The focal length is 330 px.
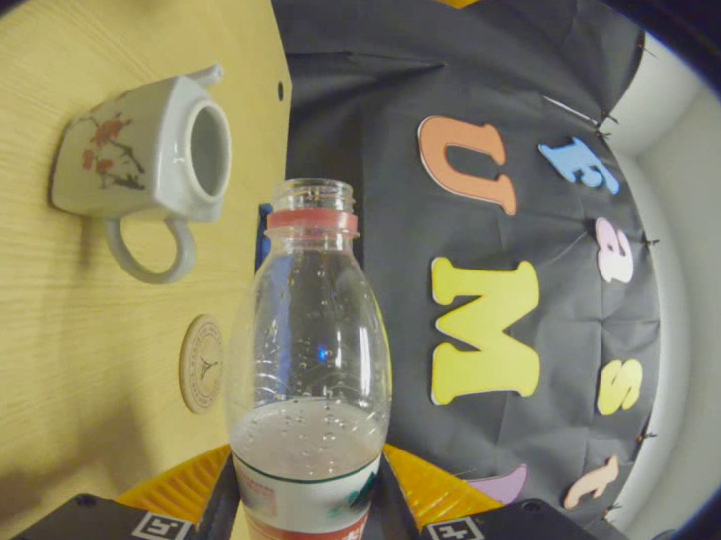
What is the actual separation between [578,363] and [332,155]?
35.88 inches

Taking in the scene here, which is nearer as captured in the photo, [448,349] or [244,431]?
[244,431]

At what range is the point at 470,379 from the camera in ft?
2.139

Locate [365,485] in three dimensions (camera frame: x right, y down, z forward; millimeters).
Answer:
(5, 87, 91)

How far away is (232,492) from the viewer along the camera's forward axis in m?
0.086

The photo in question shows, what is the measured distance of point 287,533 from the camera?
78 millimetres

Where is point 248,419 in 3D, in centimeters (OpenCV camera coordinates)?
(-3.4, 5.3, 8.6)

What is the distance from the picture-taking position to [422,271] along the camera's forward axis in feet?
2.304

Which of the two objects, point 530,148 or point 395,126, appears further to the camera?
point 530,148

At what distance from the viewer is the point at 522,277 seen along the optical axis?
0.745 m

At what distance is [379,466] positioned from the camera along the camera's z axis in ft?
0.339

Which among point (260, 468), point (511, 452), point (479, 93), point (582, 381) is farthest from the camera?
point (479, 93)

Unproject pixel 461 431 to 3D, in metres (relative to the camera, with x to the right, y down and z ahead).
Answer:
(0.243, 0.397, 0.611)

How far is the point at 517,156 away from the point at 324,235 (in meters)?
1.017

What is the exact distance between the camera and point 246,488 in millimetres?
85

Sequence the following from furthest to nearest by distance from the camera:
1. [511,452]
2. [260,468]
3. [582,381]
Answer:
[582,381]
[511,452]
[260,468]

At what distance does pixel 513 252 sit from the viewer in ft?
2.514

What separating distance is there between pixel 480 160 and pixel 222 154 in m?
0.865

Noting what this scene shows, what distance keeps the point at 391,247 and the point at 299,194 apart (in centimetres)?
60.9

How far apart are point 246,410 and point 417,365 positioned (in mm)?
606

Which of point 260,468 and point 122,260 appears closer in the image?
point 260,468

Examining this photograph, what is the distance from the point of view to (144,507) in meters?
0.053
